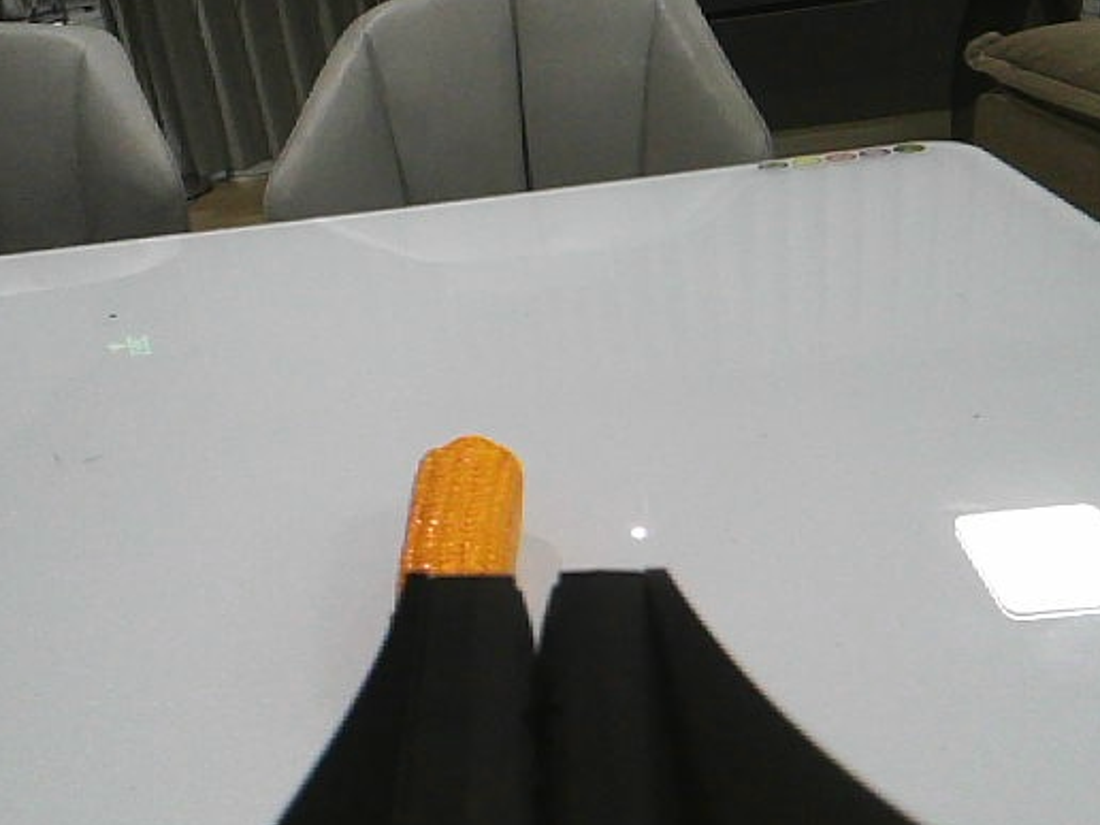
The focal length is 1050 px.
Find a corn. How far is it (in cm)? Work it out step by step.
Location: (465, 521)
Opposite edges: (410, 508), (521, 508)
Size in pixels = 521 - 410 = 111 px
Physical size ≈ 4.4 cm
Depth = focal length · physical size / size in pixels = 1050 · 4.4 / 111 = 41.6 cm
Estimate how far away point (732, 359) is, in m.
0.57
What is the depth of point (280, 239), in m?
0.87
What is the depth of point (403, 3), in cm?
106.0
